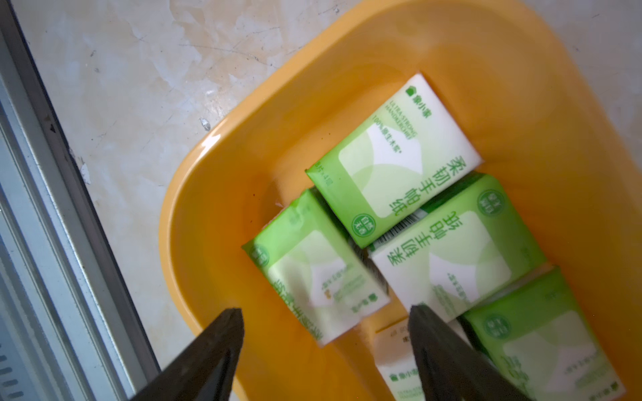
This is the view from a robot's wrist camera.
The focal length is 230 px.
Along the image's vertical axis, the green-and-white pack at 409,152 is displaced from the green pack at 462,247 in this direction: up.
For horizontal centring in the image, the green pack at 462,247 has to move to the left.
